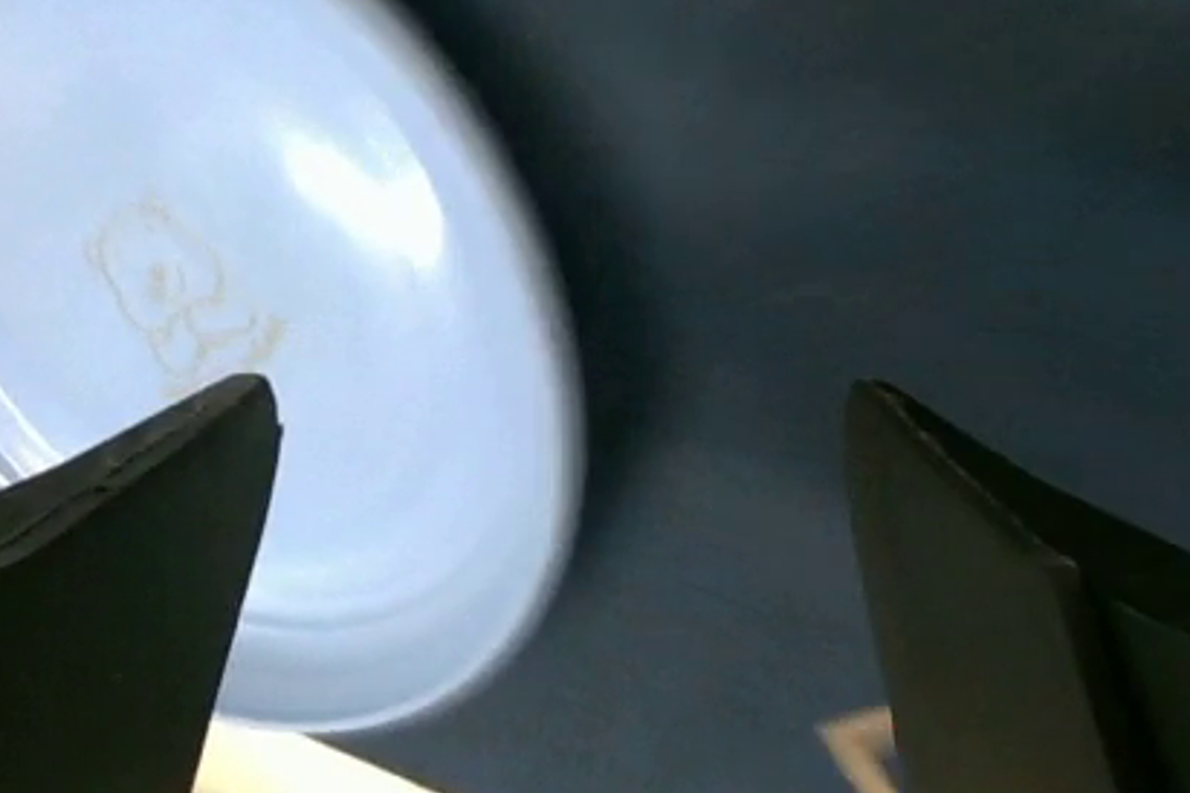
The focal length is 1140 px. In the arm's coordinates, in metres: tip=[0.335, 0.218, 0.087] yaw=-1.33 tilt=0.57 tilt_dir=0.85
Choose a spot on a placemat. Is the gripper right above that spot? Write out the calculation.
Placemat: pixel (1037, 94)
Going straight down, the gripper lands at: (699, 223)
Gap right in the image ~ 0.054 m
Gap up in the image ~ 0.030 m
Image right, in the arm's axes = (cos(yaw), sin(yaw)) = (cos(-1.33), sin(-1.33)) = (0.238, -0.971)
Image up, in the arm's axes = (-sin(yaw), cos(yaw)) = (0.971, 0.238)
Move = gap right * image right + gap up * image up = 0.054 * (0.238, -0.971) + 0.030 * (0.971, 0.238) = (0.042, -0.045) m
Goal = tip + move = (0.335, 0.218) + (0.042, -0.045) = (0.377, 0.173) m
Length of the move = sqrt(0.042**2 + (-0.045)**2) = 0.062 m
Lined up (within 0.02 m)? 0.062 >= 0.02, so no
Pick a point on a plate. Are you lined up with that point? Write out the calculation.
Plate: pixel (140, 235)
Going straight down, the gripper lands at: (699, 223)
Gap right in the image ~ -0.127 m
Gap up in the image ~ -0.019 m
Image right, in the arm's axes = (cos(yaw), sin(yaw)) = (cos(-1.33), sin(-1.33)) = (0.238, -0.971)
Image up, in the arm's axes = (-sin(yaw), cos(yaw)) = (0.971, 0.238)
Move = gap right * image right + gap up * image up = -0.127 * (0.238, -0.971) + (-0.019) * (0.971, 0.238) = (-0.049, 0.119) m
Goal = tip + move = (0.335, 0.218) + (-0.049, 0.119) = (0.286, 0.337) m
Length of the move = sqrt((-0.049)**2 + 0.119**2) = 0.129 m
Lined up (within 0.02 m)? 0.129 >= 0.02, so no
